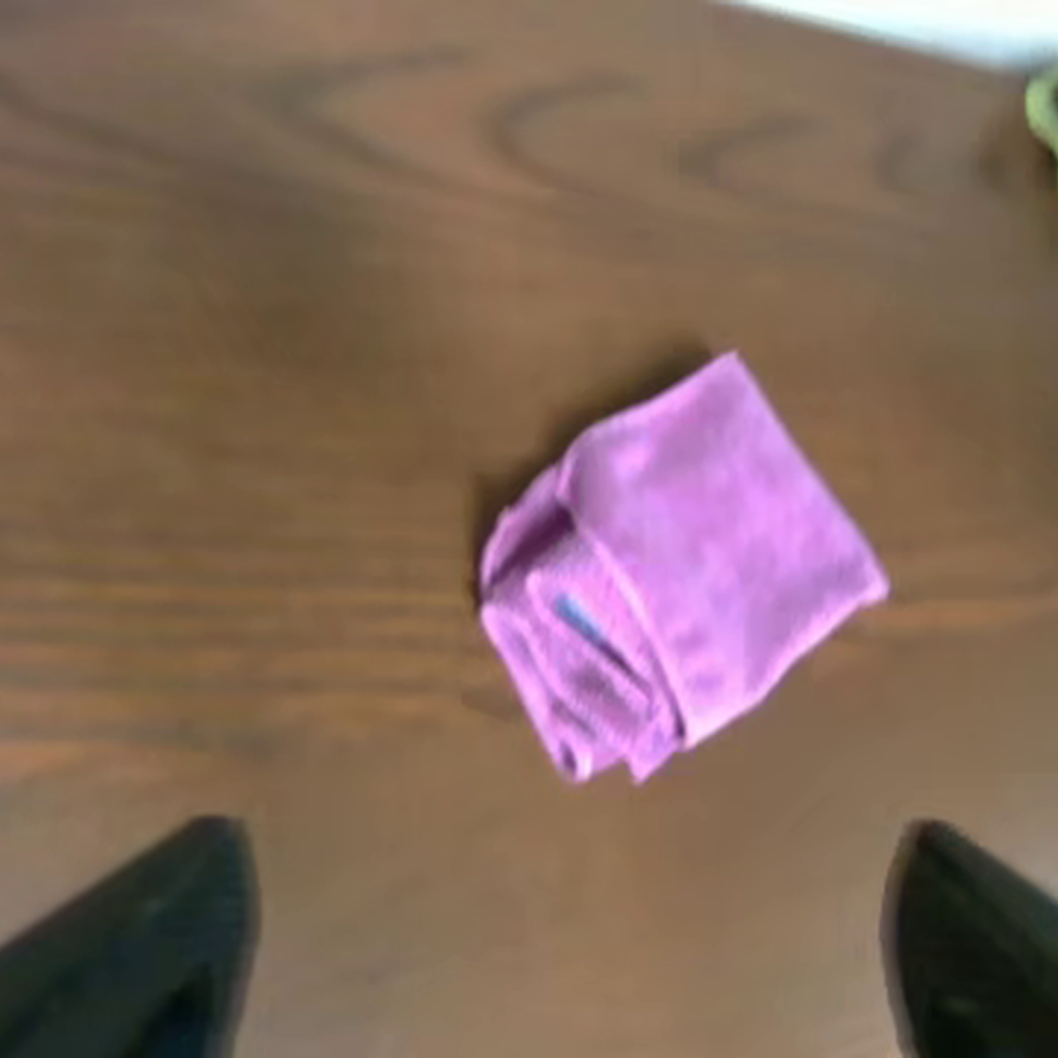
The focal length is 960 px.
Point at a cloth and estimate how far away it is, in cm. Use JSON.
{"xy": [677, 571], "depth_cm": 34.2}
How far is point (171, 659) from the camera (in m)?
0.301
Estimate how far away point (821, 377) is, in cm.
46.5
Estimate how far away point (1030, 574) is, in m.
0.501
